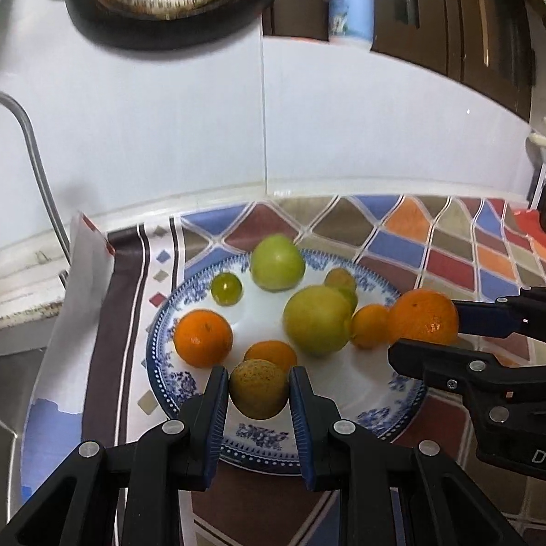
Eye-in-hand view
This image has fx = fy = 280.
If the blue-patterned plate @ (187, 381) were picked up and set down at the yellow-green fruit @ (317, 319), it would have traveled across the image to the right.
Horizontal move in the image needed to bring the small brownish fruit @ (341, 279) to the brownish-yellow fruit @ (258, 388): left.
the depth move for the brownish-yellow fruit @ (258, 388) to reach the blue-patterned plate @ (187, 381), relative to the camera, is farther
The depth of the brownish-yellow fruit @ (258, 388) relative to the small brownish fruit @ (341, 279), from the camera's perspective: closer.
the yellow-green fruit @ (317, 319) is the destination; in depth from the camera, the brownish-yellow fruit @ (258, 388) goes farther
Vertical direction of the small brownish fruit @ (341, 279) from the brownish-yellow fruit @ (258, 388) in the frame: up
